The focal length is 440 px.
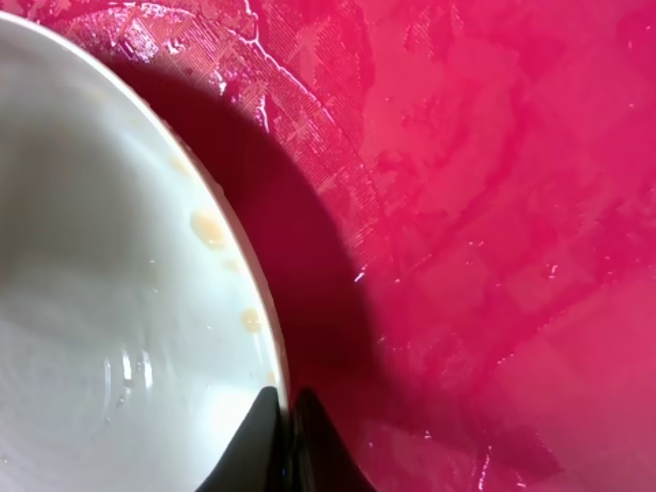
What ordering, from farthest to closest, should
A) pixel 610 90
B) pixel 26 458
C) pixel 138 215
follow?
pixel 26 458 > pixel 138 215 > pixel 610 90

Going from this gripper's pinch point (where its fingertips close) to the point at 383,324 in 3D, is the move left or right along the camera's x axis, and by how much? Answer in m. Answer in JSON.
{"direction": "right", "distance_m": 0.021}

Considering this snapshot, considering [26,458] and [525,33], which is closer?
[525,33]

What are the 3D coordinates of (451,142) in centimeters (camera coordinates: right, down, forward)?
(2.4, -2.0, 8.8)

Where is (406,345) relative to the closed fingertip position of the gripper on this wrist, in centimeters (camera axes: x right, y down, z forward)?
(2.6, -1.3, 0.2)

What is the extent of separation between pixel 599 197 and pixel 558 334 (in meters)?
0.026

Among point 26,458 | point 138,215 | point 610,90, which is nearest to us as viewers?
point 610,90

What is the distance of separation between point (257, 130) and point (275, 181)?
0.012 meters

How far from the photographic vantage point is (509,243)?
8.8 centimetres

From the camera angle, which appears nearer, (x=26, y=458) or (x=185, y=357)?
(x=185, y=357)

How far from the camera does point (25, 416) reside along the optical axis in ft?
0.419

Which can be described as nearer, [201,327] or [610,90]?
[610,90]

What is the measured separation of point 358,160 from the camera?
93 millimetres

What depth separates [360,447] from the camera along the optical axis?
0.103m

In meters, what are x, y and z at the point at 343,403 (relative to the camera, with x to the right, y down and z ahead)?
(0.003, 0.036, 0.103)

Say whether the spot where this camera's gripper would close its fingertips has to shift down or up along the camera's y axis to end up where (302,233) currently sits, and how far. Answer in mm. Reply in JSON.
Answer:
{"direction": "up", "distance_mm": 37}

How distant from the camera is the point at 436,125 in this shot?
0.290ft

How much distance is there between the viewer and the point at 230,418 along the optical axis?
0.107 m

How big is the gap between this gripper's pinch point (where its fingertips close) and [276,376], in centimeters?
0.7

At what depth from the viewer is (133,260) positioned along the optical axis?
0.352ft

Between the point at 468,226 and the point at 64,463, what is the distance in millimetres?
130

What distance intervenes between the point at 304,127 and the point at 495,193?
0.041m

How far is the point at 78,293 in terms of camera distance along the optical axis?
115mm

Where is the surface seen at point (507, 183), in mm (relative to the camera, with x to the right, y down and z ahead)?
(34, -12, 87)

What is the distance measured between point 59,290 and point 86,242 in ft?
0.061

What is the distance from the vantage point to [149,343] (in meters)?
0.110

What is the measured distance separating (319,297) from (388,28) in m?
0.057
